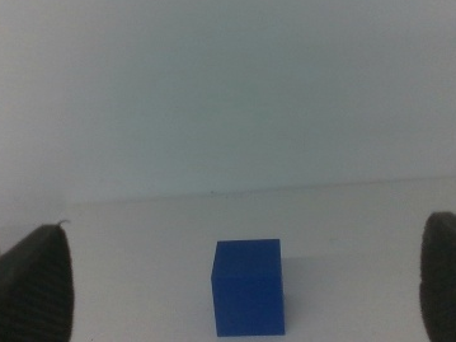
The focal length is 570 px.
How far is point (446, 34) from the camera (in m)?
0.60
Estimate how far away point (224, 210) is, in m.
0.62
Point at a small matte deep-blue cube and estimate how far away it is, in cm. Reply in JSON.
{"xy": [245, 277], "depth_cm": 41.1}
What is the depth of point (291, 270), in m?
0.51
